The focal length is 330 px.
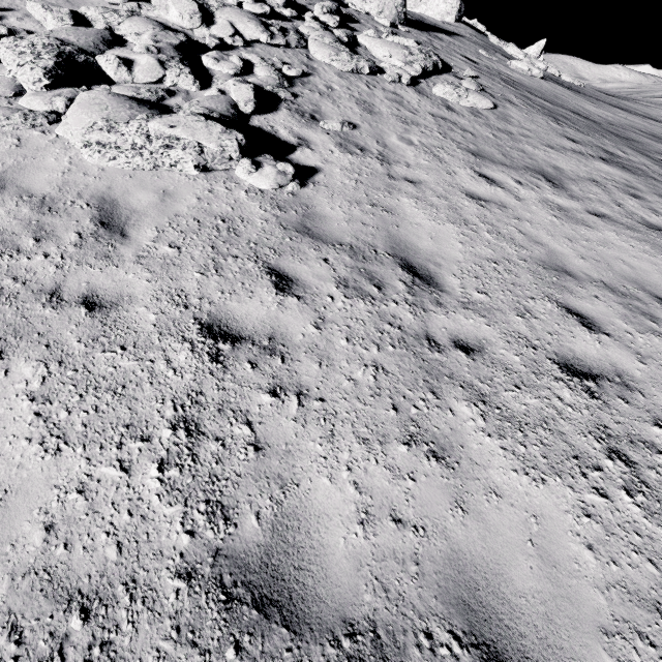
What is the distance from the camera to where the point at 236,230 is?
15.1ft

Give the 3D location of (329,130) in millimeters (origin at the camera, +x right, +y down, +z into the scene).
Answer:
(-34, -4386, 7254)

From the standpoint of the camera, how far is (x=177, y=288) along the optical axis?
3.76 m

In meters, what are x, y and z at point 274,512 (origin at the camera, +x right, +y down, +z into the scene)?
(-0.44, 1.40, 2.56)

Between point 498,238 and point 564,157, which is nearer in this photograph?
point 498,238

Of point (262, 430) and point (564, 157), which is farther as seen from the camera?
point (564, 157)

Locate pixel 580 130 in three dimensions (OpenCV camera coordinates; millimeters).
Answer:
(8473, -6789, 11227)

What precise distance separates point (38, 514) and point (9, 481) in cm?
37

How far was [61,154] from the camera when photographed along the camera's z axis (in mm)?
5004

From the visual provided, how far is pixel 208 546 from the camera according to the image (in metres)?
2.37

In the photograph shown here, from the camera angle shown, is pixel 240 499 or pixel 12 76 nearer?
pixel 240 499

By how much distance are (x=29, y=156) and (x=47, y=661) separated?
604 cm

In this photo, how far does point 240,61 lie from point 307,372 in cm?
858

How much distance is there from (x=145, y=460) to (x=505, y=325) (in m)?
4.23

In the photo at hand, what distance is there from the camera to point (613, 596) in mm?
2502

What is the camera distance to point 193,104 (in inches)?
251

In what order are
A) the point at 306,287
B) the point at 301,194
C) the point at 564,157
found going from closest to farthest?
1. the point at 306,287
2. the point at 301,194
3. the point at 564,157

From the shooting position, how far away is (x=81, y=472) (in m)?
2.54

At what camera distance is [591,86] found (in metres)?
36.7

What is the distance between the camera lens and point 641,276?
5621 millimetres

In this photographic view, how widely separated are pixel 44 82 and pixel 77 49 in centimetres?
136

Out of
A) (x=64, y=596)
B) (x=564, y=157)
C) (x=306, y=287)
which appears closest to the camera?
(x=64, y=596)

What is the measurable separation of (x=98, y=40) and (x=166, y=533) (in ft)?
31.1
